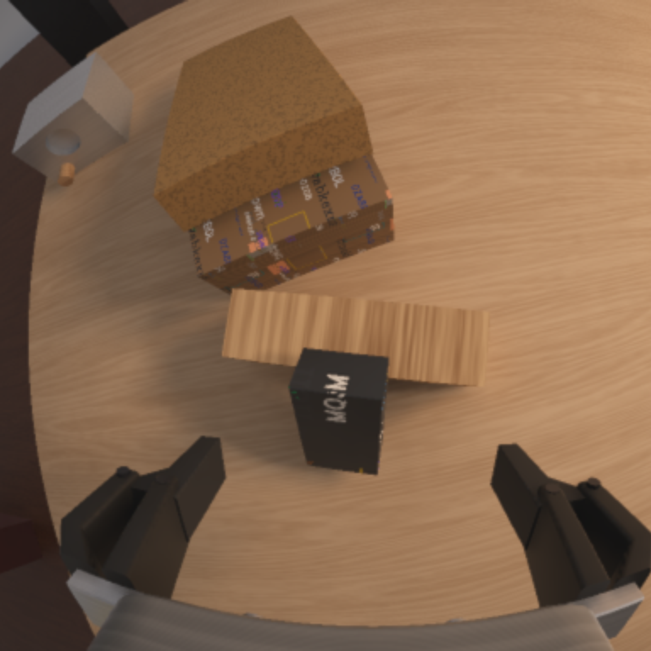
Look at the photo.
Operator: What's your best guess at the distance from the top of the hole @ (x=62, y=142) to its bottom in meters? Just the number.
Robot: 0.01
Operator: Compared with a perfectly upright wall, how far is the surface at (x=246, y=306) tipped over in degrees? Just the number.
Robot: 90
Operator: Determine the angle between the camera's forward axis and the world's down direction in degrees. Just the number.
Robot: 15
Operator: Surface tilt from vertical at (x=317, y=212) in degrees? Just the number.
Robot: 89
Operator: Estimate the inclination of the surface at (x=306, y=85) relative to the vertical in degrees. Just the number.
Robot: 73
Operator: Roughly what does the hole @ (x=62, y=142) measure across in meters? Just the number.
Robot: 0.04
